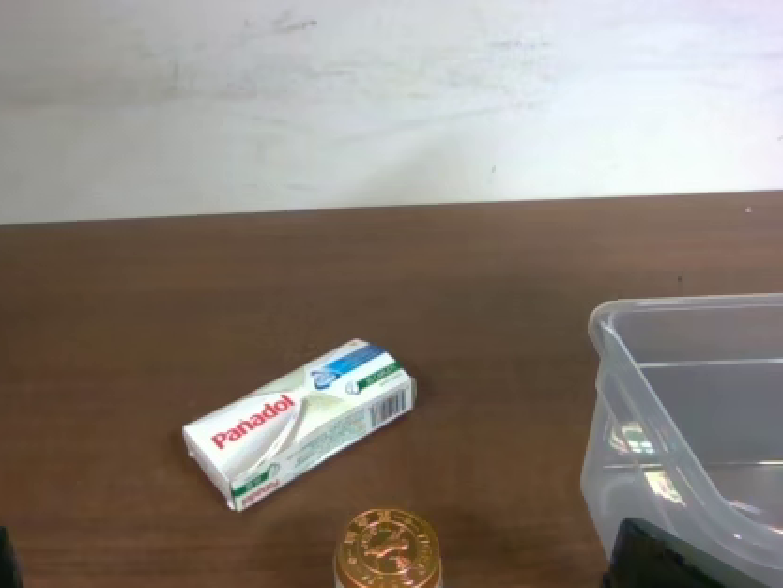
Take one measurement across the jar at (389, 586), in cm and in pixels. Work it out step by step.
True size ≈ 3.8 cm
Edges: (337, 586), (442, 586)
Size in the image = 442 − 337 = 105 px
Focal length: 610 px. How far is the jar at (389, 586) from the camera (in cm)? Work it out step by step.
Distance = focal length × true size / size in the image = 610 × 3.8 / 105 = 22.1 cm
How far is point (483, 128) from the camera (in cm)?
57.6
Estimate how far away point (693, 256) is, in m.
0.500
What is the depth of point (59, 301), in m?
0.497
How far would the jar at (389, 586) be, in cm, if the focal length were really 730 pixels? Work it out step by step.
Distance = focal length × true size / size in the image = 730 × 3.8 / 105 = 26.4 cm
